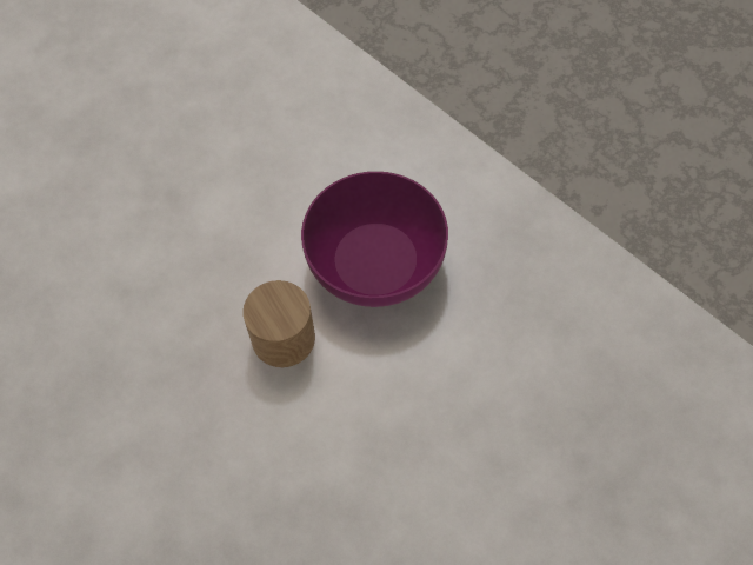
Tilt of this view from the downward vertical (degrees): 28
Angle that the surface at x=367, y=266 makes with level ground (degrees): 0
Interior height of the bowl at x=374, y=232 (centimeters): 4.2
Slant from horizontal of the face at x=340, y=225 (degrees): 40
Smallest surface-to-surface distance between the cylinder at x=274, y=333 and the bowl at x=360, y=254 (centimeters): 1.8
